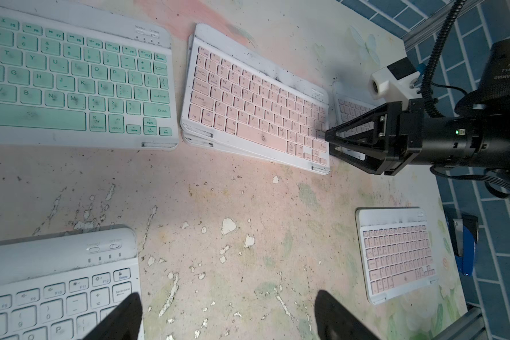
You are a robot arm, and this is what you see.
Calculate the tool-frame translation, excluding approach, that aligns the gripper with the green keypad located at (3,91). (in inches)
In the end effector's frame, pointing the fingers straight at the green keypad located at (3,91) calls for a shift of 7.8 in to the left and 3.0 in up.
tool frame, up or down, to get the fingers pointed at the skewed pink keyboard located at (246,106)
To aim directly at the skewed pink keyboard located at (246,106), the end effector must shift, in its own frame, up.
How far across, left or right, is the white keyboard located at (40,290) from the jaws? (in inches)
Best guess: 6.2 in to the left.
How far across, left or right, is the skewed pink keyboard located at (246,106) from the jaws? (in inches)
Best guess: 0.9 in to the right.
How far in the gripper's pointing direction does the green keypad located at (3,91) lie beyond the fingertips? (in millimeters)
Approx. 121 mm.
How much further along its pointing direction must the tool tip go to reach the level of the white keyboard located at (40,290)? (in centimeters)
The white keyboard located at (40,290) is 4.2 cm ahead.
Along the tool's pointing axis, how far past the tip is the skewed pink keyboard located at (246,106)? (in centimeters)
21.5 cm or so.
